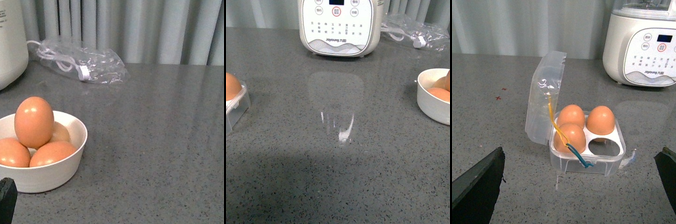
Relative to the hand, does the round white bowl @ (x=33, y=173) fall on the left or right? Reply in plain English.
Relative to the end effector, the round white bowl @ (x=33, y=173) falls on the left.
In the approach direction, what's the distance between the fingertips and the round white bowl @ (x=33, y=173)? Answer in cm. Reply in plain English.
The along-axis distance from the fingertips to the round white bowl @ (x=33, y=173) works out to 11.7 cm.
